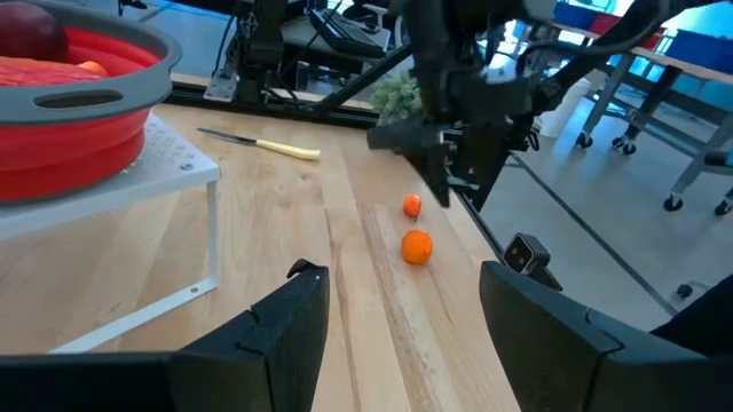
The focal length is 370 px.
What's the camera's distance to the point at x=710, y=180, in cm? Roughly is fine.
378 cm
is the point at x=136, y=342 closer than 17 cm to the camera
No
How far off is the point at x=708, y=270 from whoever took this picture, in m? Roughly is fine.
2.32 m
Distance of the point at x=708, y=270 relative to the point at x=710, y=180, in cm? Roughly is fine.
212 cm
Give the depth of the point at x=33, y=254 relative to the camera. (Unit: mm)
348 mm
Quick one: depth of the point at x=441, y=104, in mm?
352 mm
